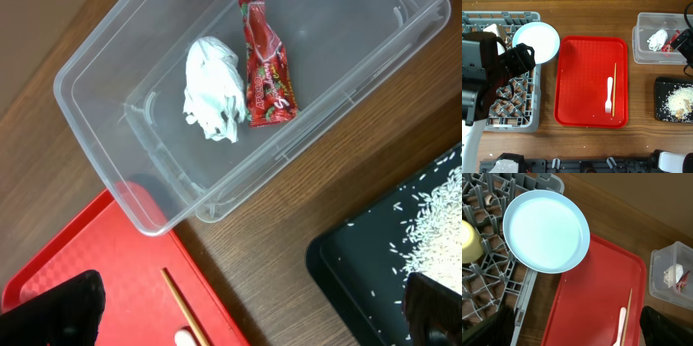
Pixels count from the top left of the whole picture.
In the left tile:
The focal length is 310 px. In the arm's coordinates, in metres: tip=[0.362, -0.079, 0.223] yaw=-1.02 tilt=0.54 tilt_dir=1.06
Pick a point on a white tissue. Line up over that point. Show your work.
White tissue: pixel (213, 91)
Where the gripper would land: (318, 213)
Gap right in the image ≈ -0.103 m
Gap up in the image ≈ 0.124 m
Image right, in the arm's axes = (cos(yaw), sin(yaw)) = (cos(-1.02), sin(-1.02)) = (0.523, -0.852)
Image up, in the arm's axes = (-sin(yaw), cos(yaw)) = (0.852, 0.523)
Move = gap right × image right + gap up × image up = -0.103 × (0.523, -0.852) + 0.124 × (0.852, 0.523) = (0.052, 0.153) m
New position = tip + move = (0.362, -0.079) + (0.052, 0.153) = (0.414, 0.074) m
Distance to move = √(0.052² + 0.153²) = 0.162 m
Lined up already (within 0.02 m)? 0.162 ≥ 0.02, so no
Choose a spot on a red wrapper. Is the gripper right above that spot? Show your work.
Red wrapper: pixel (265, 71)
Where the gripper would land: (318, 213)
Gap right in the image ≈ -0.049 m
Gap up in the image ≈ 0.143 m
Image right, in the arm's axes = (cos(yaw), sin(yaw)) = (cos(-1.02), sin(-1.02)) = (0.523, -0.852)
Image up, in the arm's axes = (-sin(yaw), cos(yaw)) = (0.852, 0.523)
Move = gap right × image right + gap up × image up = -0.049 × (0.523, -0.852) + 0.143 × (0.852, 0.523) = (0.096, 0.117) m
New position = tip + move = (0.362, -0.079) + (0.096, 0.117) = (0.458, 0.038) m
Distance to move = √(0.096² + 0.117²) = 0.151 m
Lined up (within 0.02 m)? 0.151 ≥ 0.02, so no
